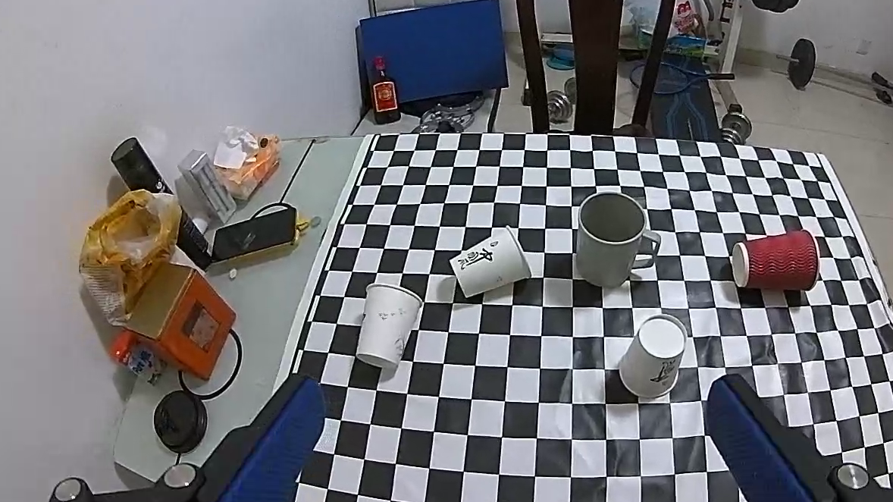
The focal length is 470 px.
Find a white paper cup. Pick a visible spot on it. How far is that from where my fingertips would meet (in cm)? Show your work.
Where the fingertips would meet: at (512, 362), depth ≈ 13.1 cm
White paper cup: at (389, 316), depth ≈ 52.1 cm
Ahead = object depth - fingertip depth = 52.1 - 13.1 = 39.0 cm
Right of the fingertips ≈ -14.2 cm
Down from the fingertips ≈ 5.3 cm
Straight-line distance = √(ahead² + right² + down²) = √(39.0² + (-14.2)² + 5.3²) = 41.8 cm
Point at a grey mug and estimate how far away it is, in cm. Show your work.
Location: (633, 251)
Edges: (614, 287), (622, 193)
Apparent span = √((622 - 614)² + (287 - 193)²) = 94 px
Physical span ≈ 12.0 cm
Distance = focal length × physical span / apparent span = 470 × 12.0 / 94 = 60.0 cm
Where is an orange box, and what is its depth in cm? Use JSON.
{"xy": [183, 316], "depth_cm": 48.2}
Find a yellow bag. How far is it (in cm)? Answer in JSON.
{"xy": [132, 237], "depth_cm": 46.5}
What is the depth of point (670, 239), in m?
0.65
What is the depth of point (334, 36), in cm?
113.3
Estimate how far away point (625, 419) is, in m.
0.49
